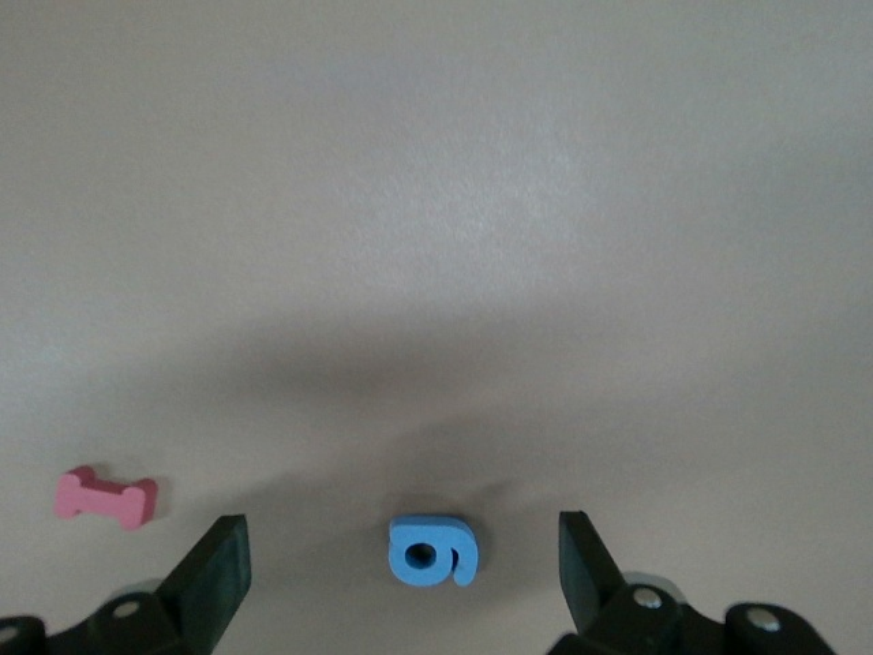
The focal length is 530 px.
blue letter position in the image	column 433, row 550
